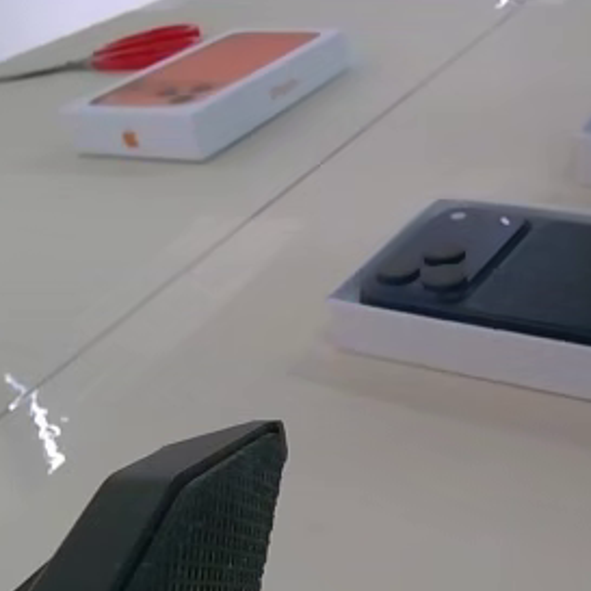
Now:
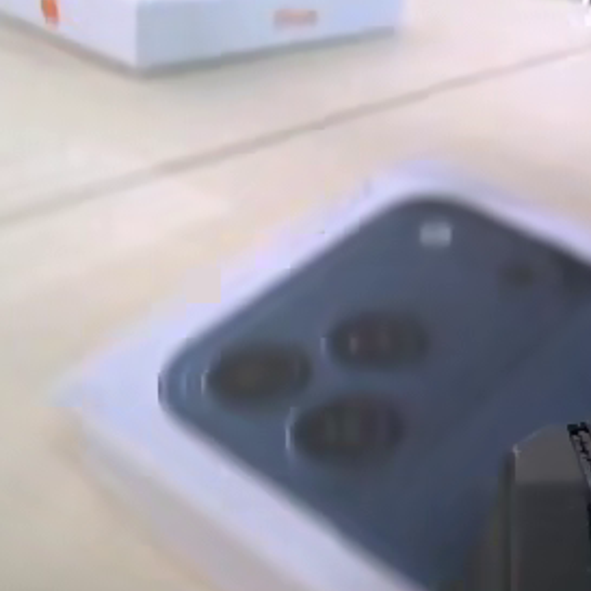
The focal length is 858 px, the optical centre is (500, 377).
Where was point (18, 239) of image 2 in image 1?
[202, 276]
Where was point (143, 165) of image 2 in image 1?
[243, 215]
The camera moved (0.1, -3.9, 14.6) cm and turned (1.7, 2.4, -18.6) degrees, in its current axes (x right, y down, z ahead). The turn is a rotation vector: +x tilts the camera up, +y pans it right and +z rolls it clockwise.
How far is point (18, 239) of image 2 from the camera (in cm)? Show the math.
Same point in image 1: (202, 276)
Lens distortion: too large to triangulate
Depth ≈ 22.3 cm
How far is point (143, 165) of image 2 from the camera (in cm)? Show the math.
Same point in image 1: (243, 215)
Lens distortion: small
Corrected for the turn = (243, 215) rotated by (-1.7, -2.4, 18.6) degrees = (268, 159)
Parallax in x = 268 − 143 = 125 px
Pixels from centre = 268 − 500 = -232 px
Depth = (focal length × move right − pixels from centre × move ahead) / parallax = (858 × 0.1 − (-232) × 14.6) / 125 = (85.8 − (-3387.2)) / 125 = 3473 / 125 = 27.8 cm
